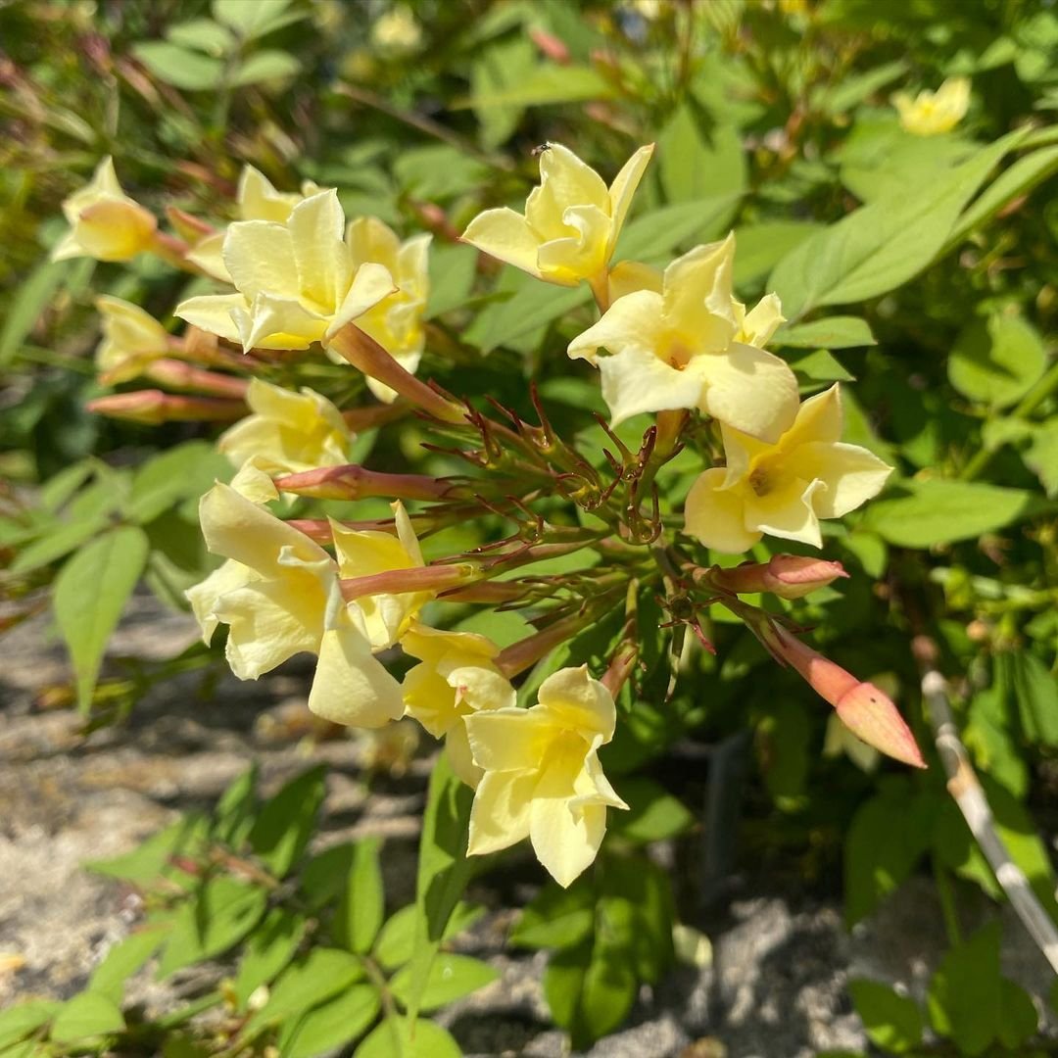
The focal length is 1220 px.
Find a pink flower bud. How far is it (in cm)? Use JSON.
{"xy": [848, 698], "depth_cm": 13.8}
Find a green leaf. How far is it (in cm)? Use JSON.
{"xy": [438, 870], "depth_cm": 16.1}
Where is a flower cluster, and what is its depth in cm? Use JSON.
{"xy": [513, 467], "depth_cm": 15.5}
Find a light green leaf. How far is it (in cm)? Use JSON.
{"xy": [96, 598], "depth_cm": 20.4}
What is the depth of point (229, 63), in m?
0.27
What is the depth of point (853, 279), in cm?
17.2
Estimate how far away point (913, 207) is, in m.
0.17
